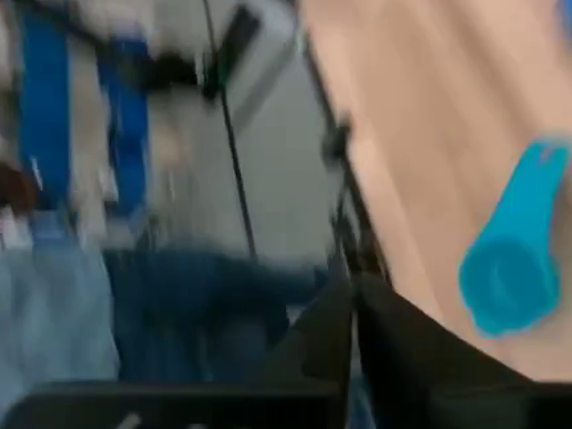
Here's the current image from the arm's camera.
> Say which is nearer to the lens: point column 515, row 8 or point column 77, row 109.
point column 515, row 8
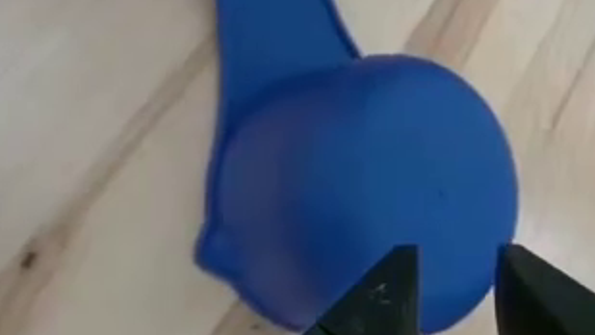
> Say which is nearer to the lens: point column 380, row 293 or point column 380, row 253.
point column 380, row 293
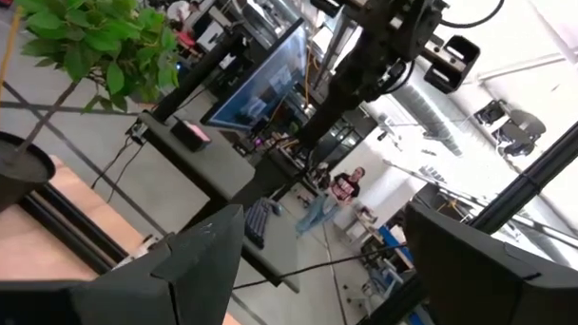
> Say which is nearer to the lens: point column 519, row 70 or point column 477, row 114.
point column 519, row 70
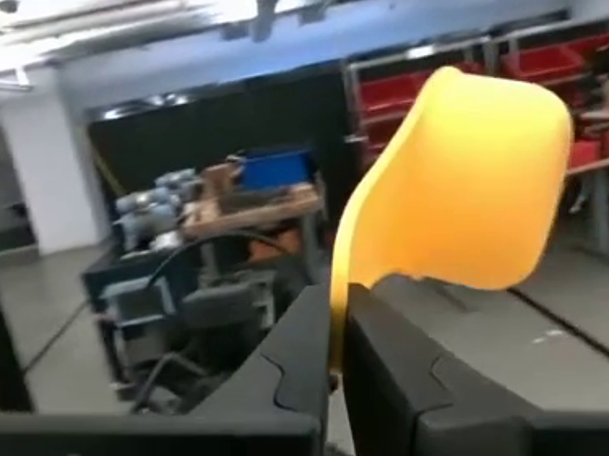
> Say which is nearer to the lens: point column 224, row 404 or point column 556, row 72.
point column 224, row 404
